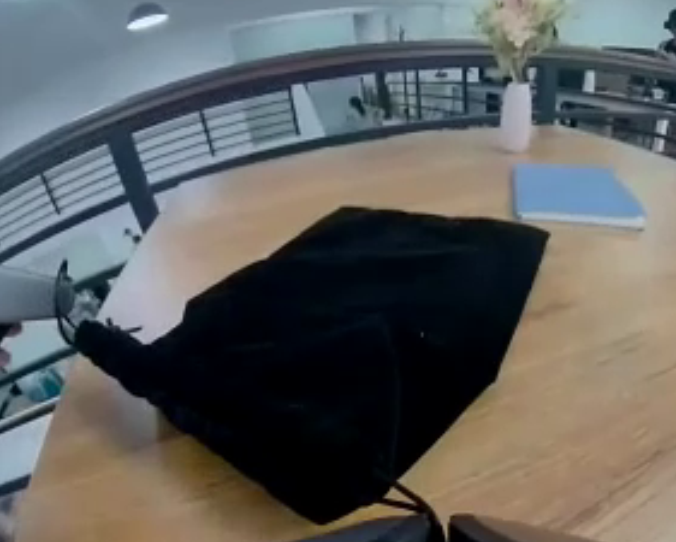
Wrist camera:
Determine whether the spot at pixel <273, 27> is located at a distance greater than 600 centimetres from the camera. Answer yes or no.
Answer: No.
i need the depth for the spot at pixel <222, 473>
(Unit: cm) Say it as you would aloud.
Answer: Seventeen centimetres.
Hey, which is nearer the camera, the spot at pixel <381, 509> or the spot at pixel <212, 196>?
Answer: The spot at pixel <381, 509>.
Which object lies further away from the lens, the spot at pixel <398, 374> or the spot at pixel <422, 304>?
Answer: The spot at pixel <422, 304>.
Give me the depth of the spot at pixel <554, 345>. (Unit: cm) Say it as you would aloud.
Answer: Nineteen centimetres.
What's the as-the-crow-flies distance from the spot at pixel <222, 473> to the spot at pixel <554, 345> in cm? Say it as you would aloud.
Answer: Twenty centimetres.
